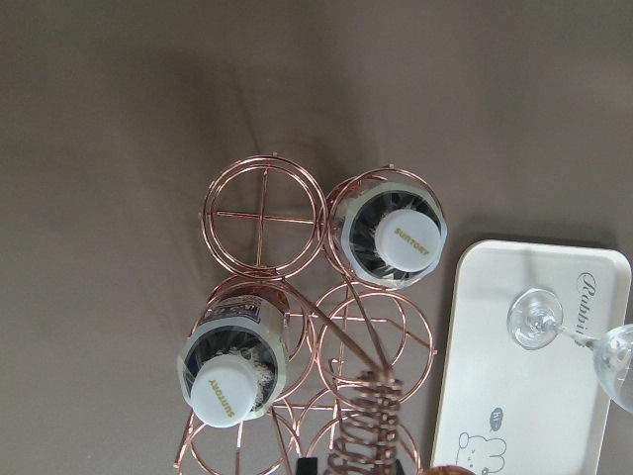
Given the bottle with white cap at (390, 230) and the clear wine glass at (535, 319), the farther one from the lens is the clear wine glass.
